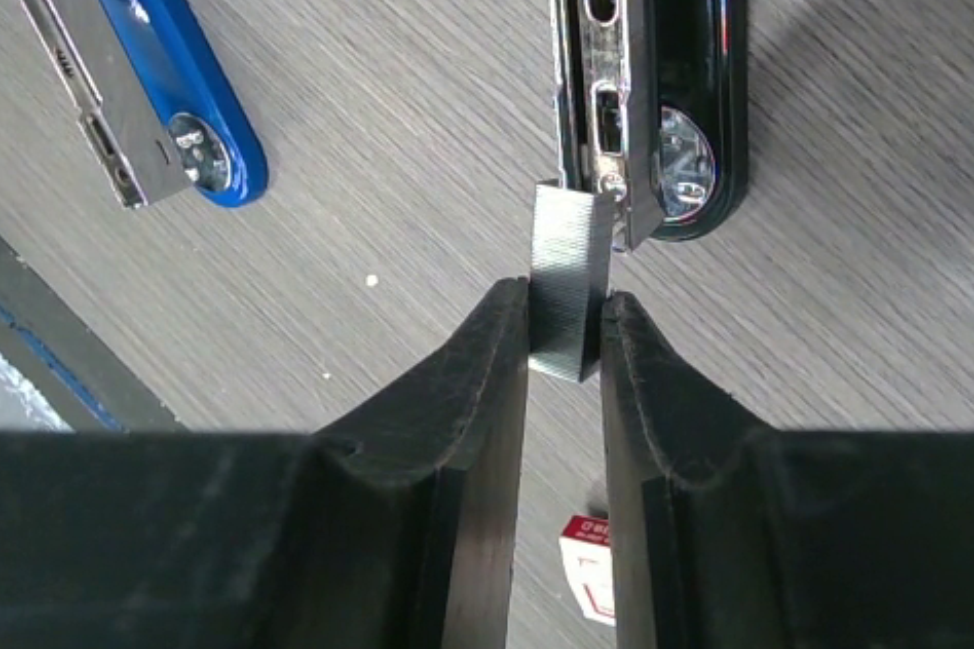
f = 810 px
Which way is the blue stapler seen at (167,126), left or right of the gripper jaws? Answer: left
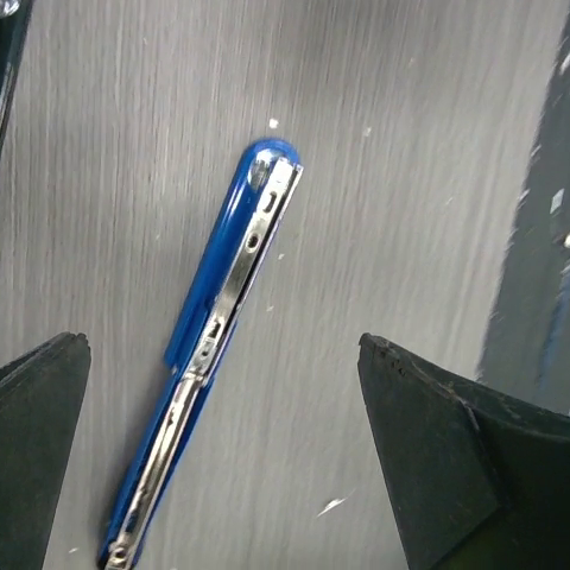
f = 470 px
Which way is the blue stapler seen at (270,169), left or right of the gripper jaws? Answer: right
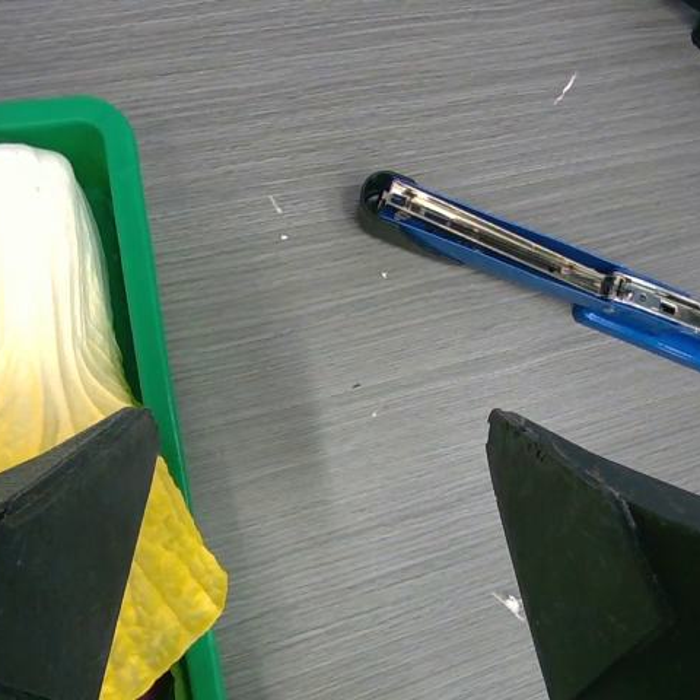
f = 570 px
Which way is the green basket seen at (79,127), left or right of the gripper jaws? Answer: left
